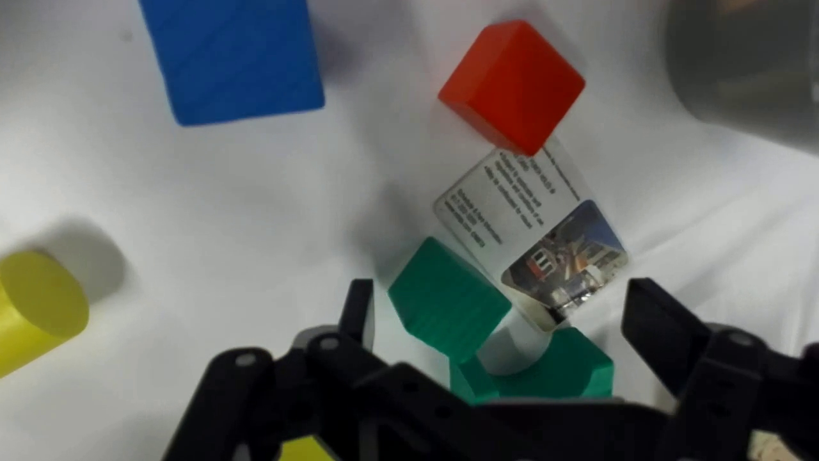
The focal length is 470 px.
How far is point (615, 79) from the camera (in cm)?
17.7
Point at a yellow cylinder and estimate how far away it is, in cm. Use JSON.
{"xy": [41, 300], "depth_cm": 13.6}
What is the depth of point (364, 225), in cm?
17.2
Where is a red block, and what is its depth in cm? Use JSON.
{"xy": [515, 86], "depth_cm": 13.8}
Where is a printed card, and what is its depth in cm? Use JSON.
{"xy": [511, 211], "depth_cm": 18.4}
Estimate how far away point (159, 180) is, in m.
0.150
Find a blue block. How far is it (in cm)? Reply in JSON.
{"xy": [237, 57], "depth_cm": 9.2}
